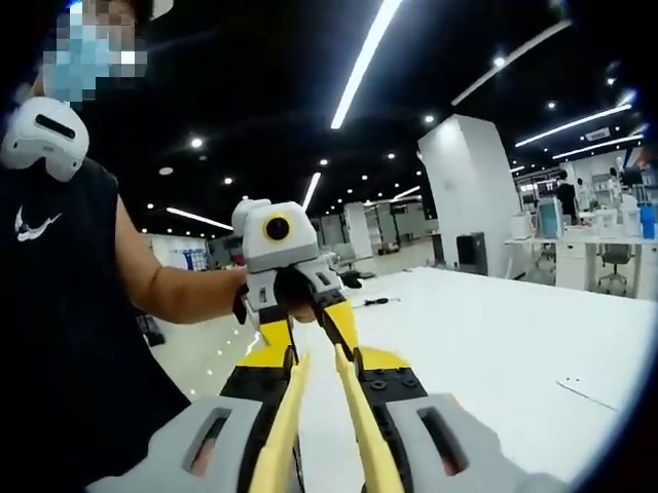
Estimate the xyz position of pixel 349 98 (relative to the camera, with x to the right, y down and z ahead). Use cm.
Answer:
(24.3, -154.3, 177.1)

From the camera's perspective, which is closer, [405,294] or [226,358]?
[405,294]

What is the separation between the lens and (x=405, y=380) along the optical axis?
6.9cm

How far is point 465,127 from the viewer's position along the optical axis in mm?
2131

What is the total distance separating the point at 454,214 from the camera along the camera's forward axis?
2748mm

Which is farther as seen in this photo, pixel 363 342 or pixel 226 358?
pixel 226 358

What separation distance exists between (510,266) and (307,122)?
3.335m

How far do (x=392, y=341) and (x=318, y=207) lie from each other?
5245 millimetres

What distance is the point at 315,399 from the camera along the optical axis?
49.7 cm

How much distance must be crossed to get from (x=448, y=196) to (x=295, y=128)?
2.430m

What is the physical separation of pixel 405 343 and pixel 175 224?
5.993 meters

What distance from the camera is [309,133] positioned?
9.267ft

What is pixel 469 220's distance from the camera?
98.17 inches

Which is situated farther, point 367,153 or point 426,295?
point 367,153

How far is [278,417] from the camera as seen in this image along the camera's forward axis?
52 mm

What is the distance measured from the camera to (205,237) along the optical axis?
5.491 m

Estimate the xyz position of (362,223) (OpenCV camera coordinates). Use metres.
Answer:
(0.996, -0.758, 5.679)
